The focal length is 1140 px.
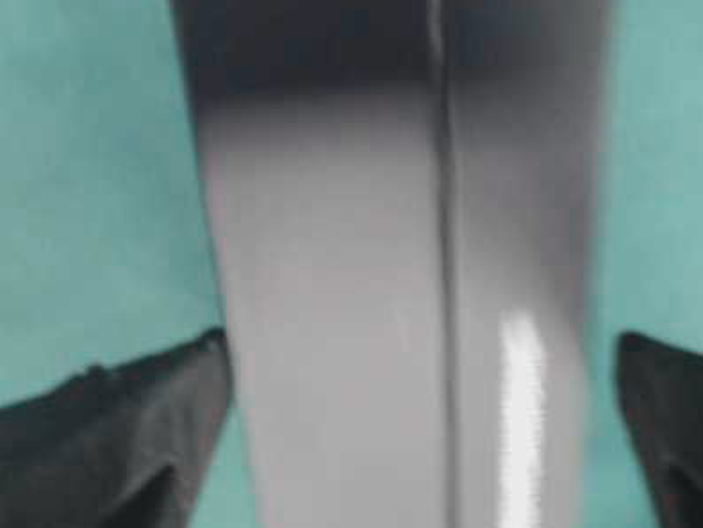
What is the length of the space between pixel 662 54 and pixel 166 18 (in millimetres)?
111

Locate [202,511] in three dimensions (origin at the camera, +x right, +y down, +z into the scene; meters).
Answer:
(-0.041, 0.068, 0.310)

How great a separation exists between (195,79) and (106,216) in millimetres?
144

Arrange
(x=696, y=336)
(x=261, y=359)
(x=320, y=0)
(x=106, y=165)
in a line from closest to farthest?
(x=320, y=0), (x=261, y=359), (x=106, y=165), (x=696, y=336)

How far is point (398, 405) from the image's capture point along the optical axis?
0.566 feet

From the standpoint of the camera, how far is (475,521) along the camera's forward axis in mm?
189

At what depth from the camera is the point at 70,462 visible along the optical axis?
0.360 ft

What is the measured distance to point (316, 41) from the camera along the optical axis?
0.127 m

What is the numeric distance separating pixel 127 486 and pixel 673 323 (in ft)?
0.663

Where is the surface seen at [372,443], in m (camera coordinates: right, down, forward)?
(0.003, 0.028, 0.177)

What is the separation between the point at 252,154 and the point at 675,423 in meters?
0.060

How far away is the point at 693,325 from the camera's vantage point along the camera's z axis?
295 mm

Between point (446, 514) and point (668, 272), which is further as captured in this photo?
point (668, 272)

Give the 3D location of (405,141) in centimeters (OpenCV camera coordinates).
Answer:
(0.7, -1.5, 13.7)

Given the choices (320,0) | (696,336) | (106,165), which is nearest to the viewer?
(320,0)

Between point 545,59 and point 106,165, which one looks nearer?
point 545,59

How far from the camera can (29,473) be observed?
0.105 m

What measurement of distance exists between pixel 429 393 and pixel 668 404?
4.3 centimetres

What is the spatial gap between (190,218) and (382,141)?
0.139 metres

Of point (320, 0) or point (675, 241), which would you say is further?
point (675, 241)

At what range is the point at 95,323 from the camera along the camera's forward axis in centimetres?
28.0

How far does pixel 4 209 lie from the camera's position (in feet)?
0.867

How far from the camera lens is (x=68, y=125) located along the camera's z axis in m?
0.256
